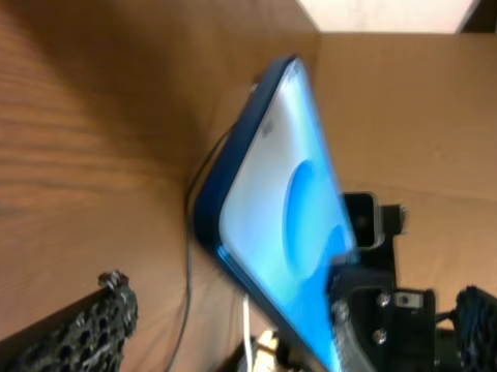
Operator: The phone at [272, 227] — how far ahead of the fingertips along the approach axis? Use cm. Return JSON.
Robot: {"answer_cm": 1.1}
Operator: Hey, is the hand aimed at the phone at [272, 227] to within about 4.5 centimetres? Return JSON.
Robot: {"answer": true}
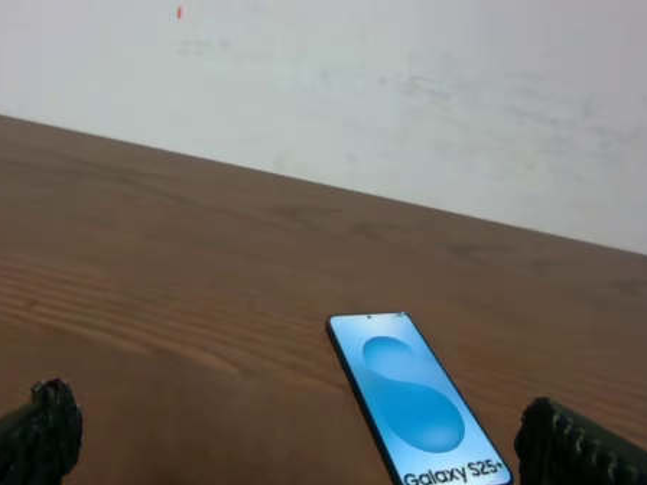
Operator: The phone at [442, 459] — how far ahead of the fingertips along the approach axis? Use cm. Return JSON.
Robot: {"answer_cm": 12.7}
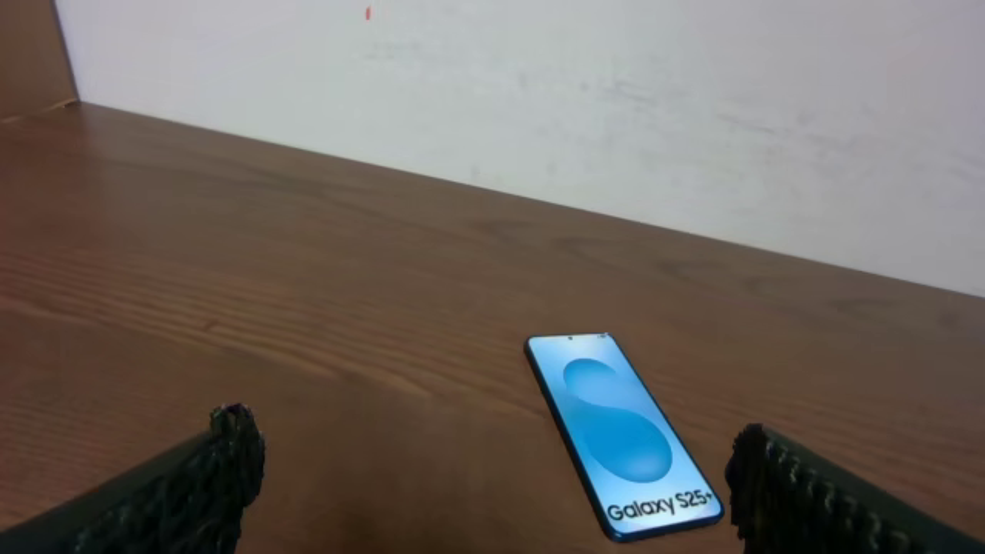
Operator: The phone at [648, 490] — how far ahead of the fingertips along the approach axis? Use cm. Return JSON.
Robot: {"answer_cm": 12.7}
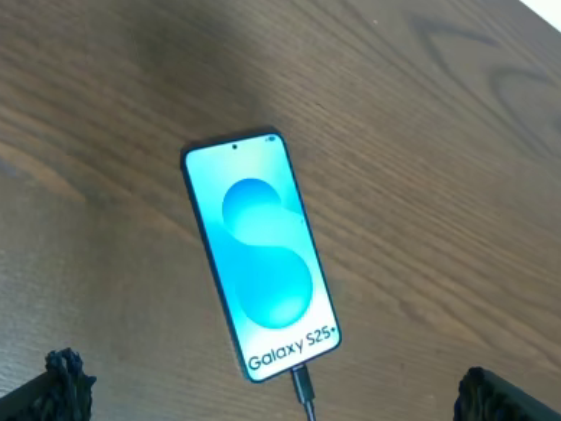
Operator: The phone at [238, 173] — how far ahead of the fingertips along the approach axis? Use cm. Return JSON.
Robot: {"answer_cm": 22.4}
